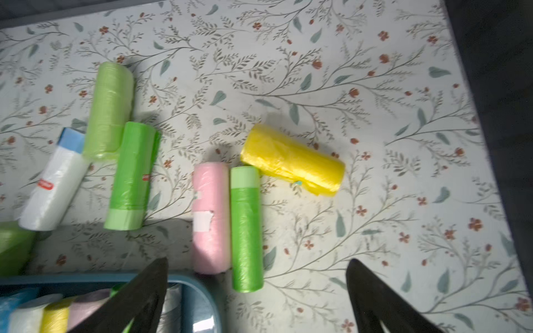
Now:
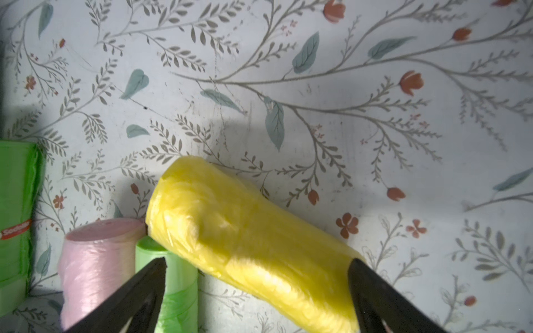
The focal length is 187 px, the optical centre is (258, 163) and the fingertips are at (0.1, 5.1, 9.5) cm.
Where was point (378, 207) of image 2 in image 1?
[347, 148]
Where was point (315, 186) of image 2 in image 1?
[316, 140]
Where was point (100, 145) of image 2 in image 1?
[196, 130]
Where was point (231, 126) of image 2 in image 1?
[272, 115]
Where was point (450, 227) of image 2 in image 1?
[380, 153]
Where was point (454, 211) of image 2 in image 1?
[380, 146]
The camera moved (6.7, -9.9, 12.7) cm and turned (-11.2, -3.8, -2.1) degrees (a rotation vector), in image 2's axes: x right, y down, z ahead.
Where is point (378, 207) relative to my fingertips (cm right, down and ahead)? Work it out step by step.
Same point in image 1: (347, 148)
Lens distortion: small
Corrected for the turn = (347, 148) rotated by (11.2, 3.8, 2.1) degrees = (367, 113)
Shift in y = 113 - 207 = -94 px
Pixels from centre = 113 - 163 = -50 px
Depth = (focal length * move down - pixels from centre * move ahead) / shift = (187 * (-9.9) - (-50) * 12.7) / (-94) = (-1851.3 - (-635)) / (-94) = -1216.3 / (-94) = 12.9 cm
Right of the camera ~ 8.3 cm
Down from the camera ~ 2.8 cm
Offset = (right, down, depth) - fingertips = (8.3, 2.8, 12.9) - (0.1, 5.1, 9.5) = (8.2, -2.3, 3.4) cm
Between the fingers? no
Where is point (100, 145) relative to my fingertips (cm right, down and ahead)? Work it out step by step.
Same point in image 1: (196, 130)
Lens distortion: small
Corrected for the turn = (196, 130) rotated by (11.2, 3.8, 2.1) degrees = (208, 89)
Shift in x = 208 - 100 = 108 px
Pixels from centre = 208 - 258 = -50 px
Depth = (focal length * move right - pixels from centre * move ahead) / shift = (187 * 6.7 - (-50) * 12.7) / 108 = (1252.9 - (-635)) / 108 = 1887.9 / 108 = 17.5 cm
Right of the camera ~ -14.9 cm
Down from the camera ~ -1.5 cm
Offset = (right, down, depth) - fingertips = (-14.9, -1.5, 17.5) - (0.1, 5.1, 9.5) = (-15.0, -6.6, 8.0) cm
Between the fingers? no
